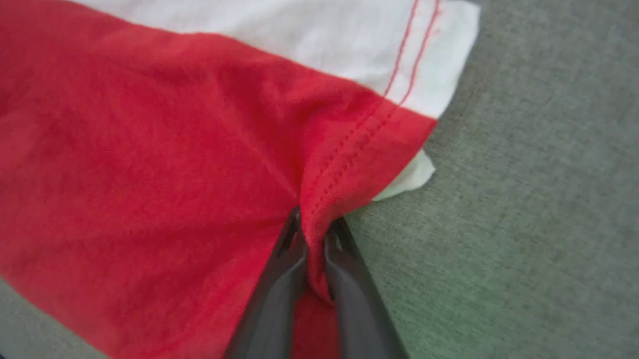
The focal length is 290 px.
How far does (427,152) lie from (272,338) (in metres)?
0.071

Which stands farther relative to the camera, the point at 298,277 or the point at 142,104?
the point at 142,104

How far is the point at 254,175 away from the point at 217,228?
0.076 ft

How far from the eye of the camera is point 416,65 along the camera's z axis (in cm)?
8.8

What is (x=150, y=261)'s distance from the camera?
104mm

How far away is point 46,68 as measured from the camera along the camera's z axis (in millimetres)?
107

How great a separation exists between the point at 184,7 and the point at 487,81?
0.355 ft

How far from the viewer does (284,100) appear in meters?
0.097

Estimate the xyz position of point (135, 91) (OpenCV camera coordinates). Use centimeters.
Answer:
(-6.9, -3.3, 10.5)

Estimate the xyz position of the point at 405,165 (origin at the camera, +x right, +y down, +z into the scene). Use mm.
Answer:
(27, -4, 93)

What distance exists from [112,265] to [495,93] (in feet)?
0.487

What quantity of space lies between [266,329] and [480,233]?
7.4cm

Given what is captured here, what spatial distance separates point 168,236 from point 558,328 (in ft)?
0.451

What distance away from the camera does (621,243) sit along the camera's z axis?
3.57 inches

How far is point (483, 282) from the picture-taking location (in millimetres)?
95

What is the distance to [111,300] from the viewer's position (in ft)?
0.344

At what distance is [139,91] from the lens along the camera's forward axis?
0.105 metres

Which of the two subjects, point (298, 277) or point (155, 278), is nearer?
point (298, 277)

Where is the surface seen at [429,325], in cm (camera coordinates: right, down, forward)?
(3.7, 5.0, 9.8)

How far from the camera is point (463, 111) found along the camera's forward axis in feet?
0.308

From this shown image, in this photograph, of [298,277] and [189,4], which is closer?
[298,277]
